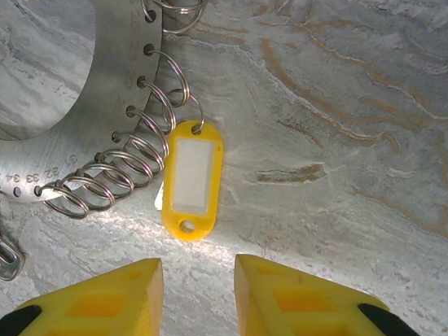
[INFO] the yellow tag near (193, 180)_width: 0.022 metres.
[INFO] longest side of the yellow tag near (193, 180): 0.047 metres.
